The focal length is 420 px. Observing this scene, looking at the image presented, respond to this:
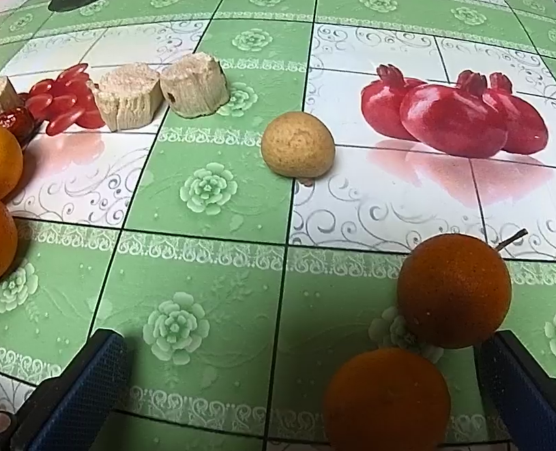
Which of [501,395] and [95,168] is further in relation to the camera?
[95,168]

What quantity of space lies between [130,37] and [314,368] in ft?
0.670

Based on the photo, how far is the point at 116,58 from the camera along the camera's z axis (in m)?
0.201

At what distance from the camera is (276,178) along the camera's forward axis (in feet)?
0.494

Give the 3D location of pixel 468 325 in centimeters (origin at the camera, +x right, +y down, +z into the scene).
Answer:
(4.6, 2.5, 9.2)

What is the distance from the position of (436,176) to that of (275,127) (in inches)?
2.47

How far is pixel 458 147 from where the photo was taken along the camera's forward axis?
156 mm

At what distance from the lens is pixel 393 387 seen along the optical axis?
8.5 cm

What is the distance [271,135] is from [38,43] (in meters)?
0.201

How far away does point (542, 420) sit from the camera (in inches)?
2.72

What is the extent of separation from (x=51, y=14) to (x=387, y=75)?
0.808ft

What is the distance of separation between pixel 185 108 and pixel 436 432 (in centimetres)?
14.6

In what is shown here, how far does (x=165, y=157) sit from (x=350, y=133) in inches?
2.89

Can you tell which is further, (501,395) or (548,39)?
(548,39)

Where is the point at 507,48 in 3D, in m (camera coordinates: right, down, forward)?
(0.131, -0.101, 0.199)

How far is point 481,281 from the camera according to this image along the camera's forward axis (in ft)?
0.304

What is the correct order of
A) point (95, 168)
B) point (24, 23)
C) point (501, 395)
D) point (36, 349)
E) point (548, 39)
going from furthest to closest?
point (24, 23) > point (548, 39) > point (95, 168) > point (36, 349) > point (501, 395)

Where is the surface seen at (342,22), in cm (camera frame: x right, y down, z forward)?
(3.5, -11.3, 21.3)

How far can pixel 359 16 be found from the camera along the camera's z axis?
0.217 meters

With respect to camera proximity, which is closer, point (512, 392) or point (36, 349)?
point (512, 392)

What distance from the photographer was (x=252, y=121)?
168 mm

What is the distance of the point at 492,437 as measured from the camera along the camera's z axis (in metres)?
0.095

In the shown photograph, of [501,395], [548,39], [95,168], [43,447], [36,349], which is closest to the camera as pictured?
[43,447]
